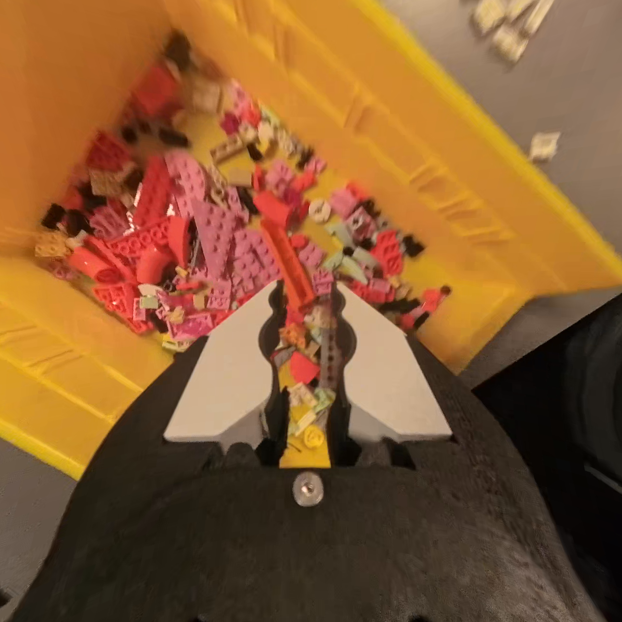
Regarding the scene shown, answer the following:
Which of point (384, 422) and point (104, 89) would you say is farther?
point (104, 89)

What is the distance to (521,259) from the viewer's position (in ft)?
0.452

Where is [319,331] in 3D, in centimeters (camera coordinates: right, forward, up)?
(0.7, 20.3, -1.6)

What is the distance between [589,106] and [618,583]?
645 mm

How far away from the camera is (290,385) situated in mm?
214

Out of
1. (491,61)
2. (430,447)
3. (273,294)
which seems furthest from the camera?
(491,61)

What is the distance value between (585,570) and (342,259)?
0.651 metres

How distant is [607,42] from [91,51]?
335mm

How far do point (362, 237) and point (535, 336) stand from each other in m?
0.173

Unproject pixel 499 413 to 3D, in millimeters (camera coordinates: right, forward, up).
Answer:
(256, 354, -139)

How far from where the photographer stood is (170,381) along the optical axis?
0.076m

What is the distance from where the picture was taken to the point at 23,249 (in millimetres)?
178

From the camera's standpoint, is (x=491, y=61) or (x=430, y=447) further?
(x=491, y=61)

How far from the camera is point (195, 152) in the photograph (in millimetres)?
180

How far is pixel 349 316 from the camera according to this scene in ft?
0.344

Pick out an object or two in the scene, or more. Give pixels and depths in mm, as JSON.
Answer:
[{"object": "long red brick", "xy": [286, 256], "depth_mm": 188}, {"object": "yellow bin", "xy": [387, 111], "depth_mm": 115}]

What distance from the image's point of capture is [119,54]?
0.491ft

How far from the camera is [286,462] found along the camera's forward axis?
0.213m
